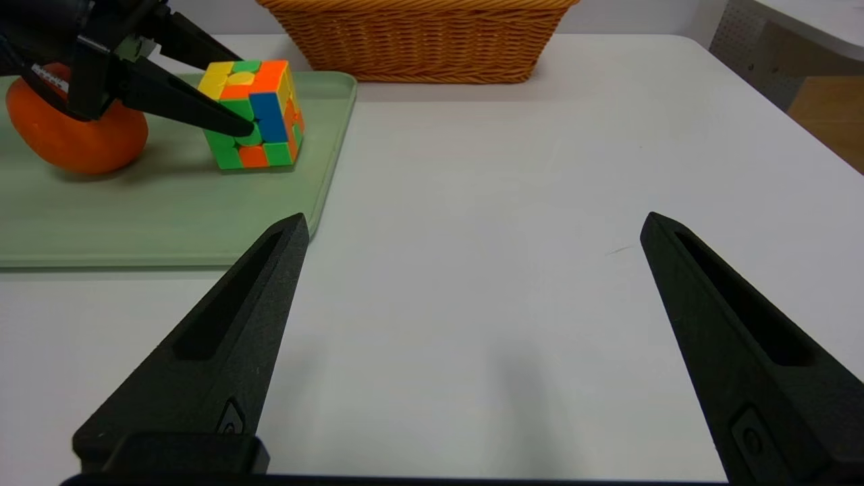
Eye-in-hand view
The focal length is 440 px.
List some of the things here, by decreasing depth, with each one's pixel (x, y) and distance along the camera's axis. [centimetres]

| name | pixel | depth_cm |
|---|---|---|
| brown wicker basket | [433, 41] | 40.8 |
| orange fruit | [108, 144] | 30.5 |
| green tray | [173, 206] | 30.0 |

